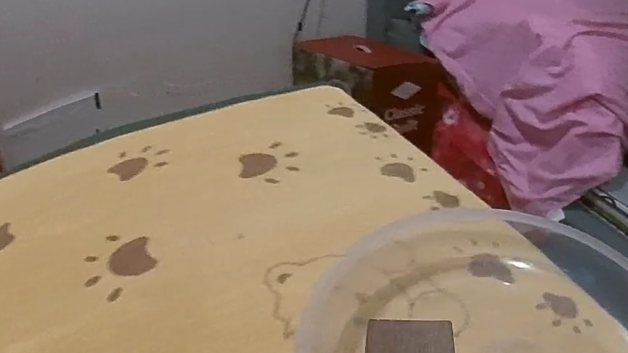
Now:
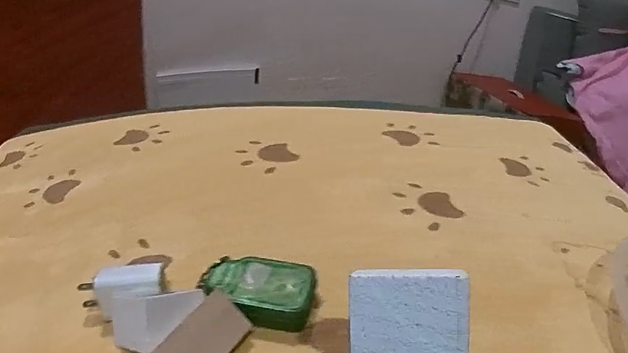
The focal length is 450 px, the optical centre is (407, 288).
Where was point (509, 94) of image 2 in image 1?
[355, 51]
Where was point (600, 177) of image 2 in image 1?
[383, 139]
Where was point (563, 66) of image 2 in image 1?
[410, 8]
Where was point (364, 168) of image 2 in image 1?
[68, 232]
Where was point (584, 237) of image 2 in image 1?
[323, 245]
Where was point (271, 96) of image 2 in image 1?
[116, 117]
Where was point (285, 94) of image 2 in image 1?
[130, 112]
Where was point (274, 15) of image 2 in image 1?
[100, 35]
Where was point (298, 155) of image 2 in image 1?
[14, 236]
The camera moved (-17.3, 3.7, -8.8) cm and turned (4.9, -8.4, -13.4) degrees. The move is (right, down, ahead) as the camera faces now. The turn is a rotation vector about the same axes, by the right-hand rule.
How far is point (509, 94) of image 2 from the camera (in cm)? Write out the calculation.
Same point in image 1: (355, 51)
Lens distortion: too large to triangulate
Estimated depth ≈ 151.7 cm
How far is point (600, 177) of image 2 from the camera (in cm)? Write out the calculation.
Same point in image 1: (383, 139)
Lens distortion: too large to triangulate
Estimated depth ≈ 51.6 cm
